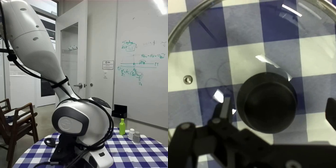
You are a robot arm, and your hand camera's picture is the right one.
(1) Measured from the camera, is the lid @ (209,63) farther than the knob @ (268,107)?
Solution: yes
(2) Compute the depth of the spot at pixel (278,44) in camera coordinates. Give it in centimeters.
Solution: roughly 19.7 centimeters
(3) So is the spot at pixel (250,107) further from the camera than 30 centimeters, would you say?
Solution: no
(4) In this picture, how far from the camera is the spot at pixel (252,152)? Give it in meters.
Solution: roughly 0.083 meters
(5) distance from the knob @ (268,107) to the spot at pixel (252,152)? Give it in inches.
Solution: roughly 2.5 inches
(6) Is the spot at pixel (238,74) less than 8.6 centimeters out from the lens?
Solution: no
